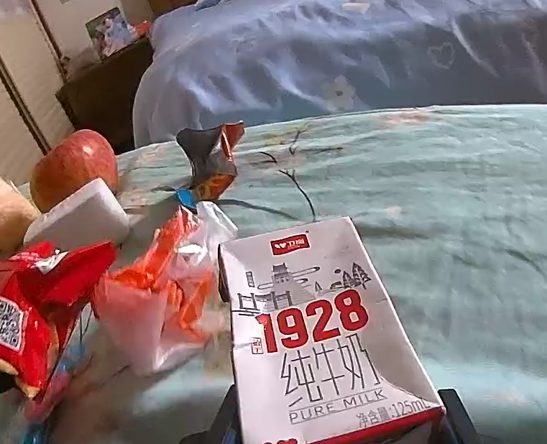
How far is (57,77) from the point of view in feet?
6.74

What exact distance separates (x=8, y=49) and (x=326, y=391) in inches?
78.78

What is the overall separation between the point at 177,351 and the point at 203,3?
1.94m

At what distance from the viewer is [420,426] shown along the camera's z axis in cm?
8.6

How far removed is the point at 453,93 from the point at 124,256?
16.95 inches

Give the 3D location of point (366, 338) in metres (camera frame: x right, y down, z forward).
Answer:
(0.023, 0.029, 0.107)

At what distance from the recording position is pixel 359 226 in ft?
0.76

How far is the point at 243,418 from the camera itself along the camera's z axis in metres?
0.10

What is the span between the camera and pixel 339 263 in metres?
0.13

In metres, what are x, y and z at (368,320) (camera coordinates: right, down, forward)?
(0.025, 0.026, 0.112)

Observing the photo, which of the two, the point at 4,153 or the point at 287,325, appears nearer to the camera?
the point at 287,325

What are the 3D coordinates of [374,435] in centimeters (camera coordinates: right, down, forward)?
(2.1, 4.6, 8.5)

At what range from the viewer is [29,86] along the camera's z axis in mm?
1658

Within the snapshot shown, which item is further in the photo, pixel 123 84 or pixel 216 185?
pixel 123 84

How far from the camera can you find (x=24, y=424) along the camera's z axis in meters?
0.19

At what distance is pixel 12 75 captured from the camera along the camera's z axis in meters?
1.51

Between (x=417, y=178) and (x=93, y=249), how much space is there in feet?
0.58

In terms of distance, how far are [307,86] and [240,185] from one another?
0.22m

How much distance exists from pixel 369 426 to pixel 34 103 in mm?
1994

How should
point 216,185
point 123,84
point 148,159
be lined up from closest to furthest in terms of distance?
point 216,185, point 148,159, point 123,84

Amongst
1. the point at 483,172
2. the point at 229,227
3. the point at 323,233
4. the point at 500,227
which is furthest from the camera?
the point at 229,227

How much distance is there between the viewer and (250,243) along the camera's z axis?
148mm

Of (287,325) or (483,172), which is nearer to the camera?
(287,325)
